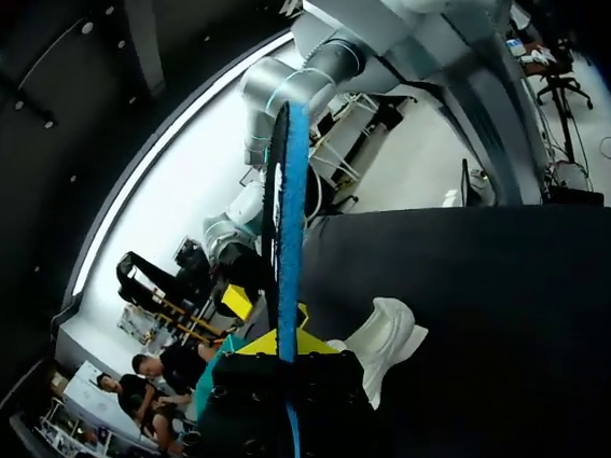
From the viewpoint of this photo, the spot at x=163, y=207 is 276.8 centimetres away.
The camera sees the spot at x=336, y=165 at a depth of 336.3 centimetres.
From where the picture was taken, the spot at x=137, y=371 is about 117.1 centimetres away.
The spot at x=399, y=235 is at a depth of 59.7 centimetres.
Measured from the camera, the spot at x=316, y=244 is 100.9 centimetres away.
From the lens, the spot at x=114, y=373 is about 180.7 centimetres away.
